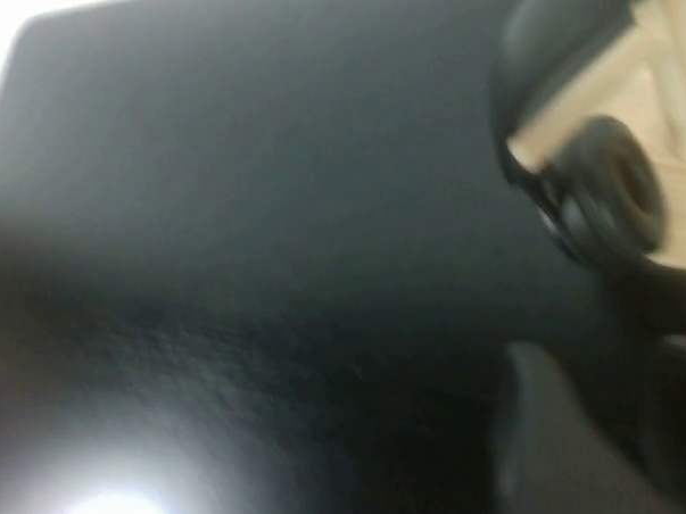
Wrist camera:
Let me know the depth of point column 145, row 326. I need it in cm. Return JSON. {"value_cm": 54.2}
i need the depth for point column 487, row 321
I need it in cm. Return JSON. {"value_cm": 40.5}
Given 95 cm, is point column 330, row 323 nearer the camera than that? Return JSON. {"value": true}
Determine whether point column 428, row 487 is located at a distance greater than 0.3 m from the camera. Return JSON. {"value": true}
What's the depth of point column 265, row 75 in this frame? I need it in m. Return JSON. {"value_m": 0.574}
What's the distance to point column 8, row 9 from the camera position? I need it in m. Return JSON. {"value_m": 0.807}
